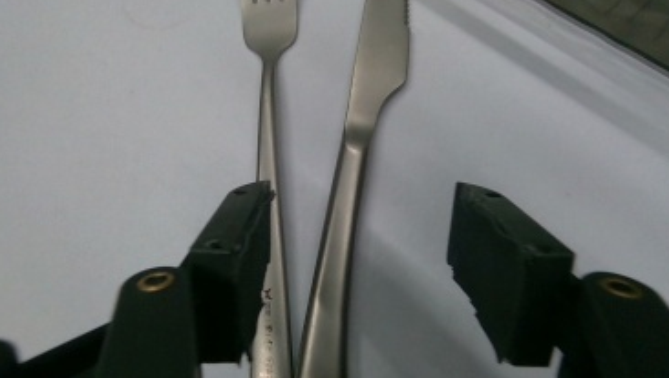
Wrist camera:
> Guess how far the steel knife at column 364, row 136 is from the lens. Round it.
6 inches
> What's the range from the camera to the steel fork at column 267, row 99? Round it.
6 inches
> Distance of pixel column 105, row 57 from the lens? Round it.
7 inches
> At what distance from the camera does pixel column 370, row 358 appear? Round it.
5 inches
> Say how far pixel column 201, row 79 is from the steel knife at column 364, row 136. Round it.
3 inches
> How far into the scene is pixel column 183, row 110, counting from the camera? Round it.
6 inches
